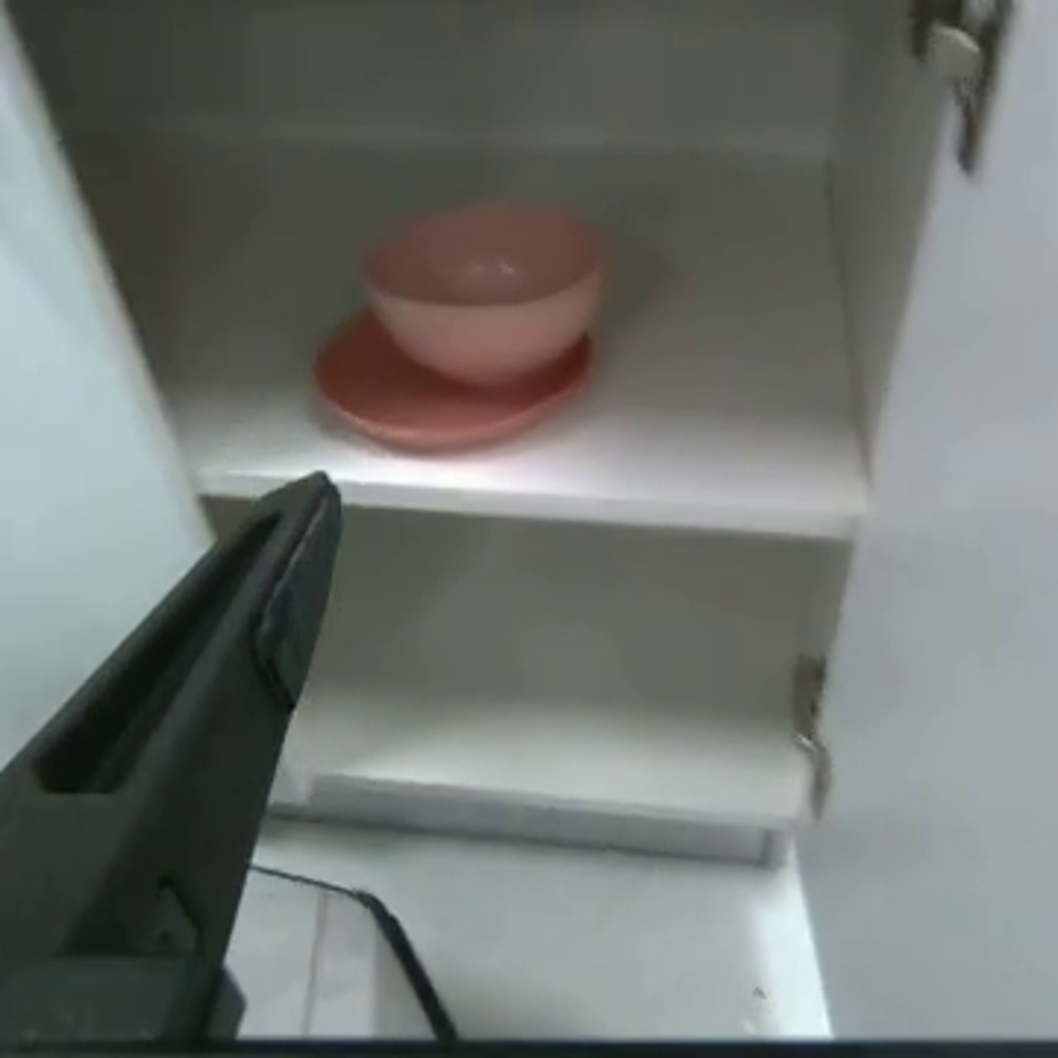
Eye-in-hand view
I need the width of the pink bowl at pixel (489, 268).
12.1 centimetres
